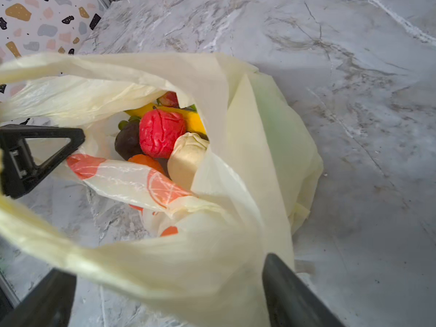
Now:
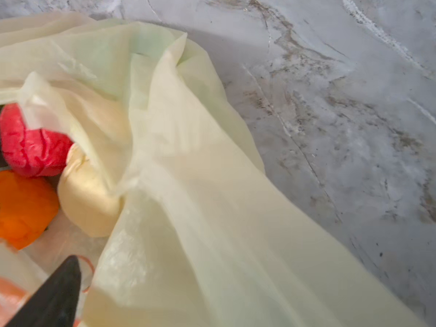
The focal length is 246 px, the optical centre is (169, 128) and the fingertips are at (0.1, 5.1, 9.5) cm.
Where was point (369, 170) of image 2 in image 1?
out of view
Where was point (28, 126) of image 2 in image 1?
[156, 119]
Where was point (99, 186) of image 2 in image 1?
[192, 157]
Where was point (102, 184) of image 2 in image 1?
[194, 154]
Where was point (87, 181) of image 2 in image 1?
[185, 155]
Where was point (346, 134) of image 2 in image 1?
[412, 133]
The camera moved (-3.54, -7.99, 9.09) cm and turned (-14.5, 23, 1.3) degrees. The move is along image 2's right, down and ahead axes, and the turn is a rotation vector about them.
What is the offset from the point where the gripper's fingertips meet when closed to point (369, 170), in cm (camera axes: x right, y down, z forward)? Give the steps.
In image 1: out of view, so can't triangulate
Depth by eye ≈ 22.3 cm
Right of the camera ≈ 18.2 cm
Down from the camera ≈ 3.6 cm
Offset = (right, down, depth) - fingertips = (18.2, 3.6, 22.3) - (0.1, 5.1, 9.5) = (18.1, -1.5, 12.8) cm
Between the fingers? no
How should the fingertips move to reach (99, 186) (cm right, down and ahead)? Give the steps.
In image 1: (192, 157)
Lens distortion: small
Without the rotation = (192, 157) rotated by (14.5, -23, -1.3) degrees = (90, 94)
Parallax in y = 94 - 186 = -92 px
Pixels from centre = 94 - 128 = -34 px
Depth = (focal length × move down - pixels from centre × move ahead) / parallax = (246 × (-7.99) - (-34) × 9.09) / (-92) = (-1965.54 - (-309.06)) / (-92) = -1656.48 / (-92) = 18.0 cm
Right of the camera ≈ -5.1 cm
Down from the camera ≈ 4.0 cm
Offset = (right, down, depth) - fingertips = (-5.1, 4.0, 18.0) - (0.1, 5.1, 9.5) = (-5.2, -1.1, 8.5) cm
Between the fingers? no
